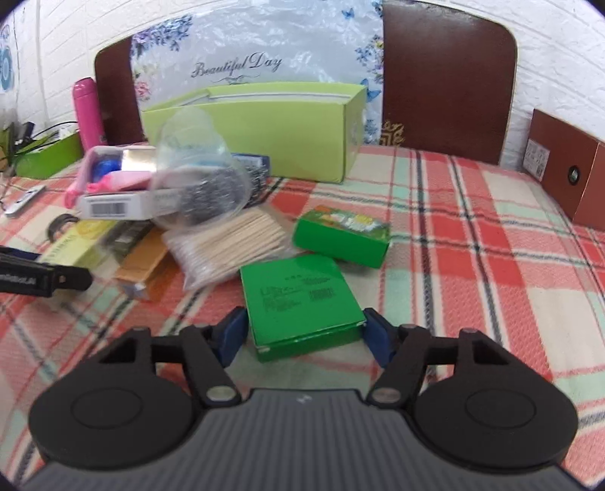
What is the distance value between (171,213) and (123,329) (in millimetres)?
85

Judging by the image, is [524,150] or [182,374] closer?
[182,374]

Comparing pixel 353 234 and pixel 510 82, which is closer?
pixel 353 234

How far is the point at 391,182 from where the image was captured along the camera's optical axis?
0.976 ft

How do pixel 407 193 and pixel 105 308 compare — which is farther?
pixel 407 193

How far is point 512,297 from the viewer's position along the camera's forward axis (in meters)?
0.166

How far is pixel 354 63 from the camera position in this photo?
1.124ft

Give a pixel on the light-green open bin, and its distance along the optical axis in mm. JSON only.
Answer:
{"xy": [265, 139], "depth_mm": 275}

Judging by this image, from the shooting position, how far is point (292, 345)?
118mm

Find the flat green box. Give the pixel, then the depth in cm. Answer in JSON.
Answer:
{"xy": [301, 298], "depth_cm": 13.5}

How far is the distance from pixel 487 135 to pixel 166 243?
44.5cm

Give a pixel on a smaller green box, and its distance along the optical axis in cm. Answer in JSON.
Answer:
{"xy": [342, 235], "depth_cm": 17.1}

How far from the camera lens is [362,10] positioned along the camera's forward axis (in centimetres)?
28.8

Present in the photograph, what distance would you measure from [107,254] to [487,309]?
0.315 meters

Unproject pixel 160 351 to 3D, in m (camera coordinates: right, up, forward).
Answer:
(-0.047, -0.034, 0.079)

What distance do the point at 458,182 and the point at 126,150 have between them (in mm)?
361

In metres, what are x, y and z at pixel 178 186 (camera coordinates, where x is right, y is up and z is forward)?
(-0.080, 0.038, 0.164)

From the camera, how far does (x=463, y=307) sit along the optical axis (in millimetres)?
165

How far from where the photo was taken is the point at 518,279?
0.587ft

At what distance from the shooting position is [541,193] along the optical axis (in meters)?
0.278
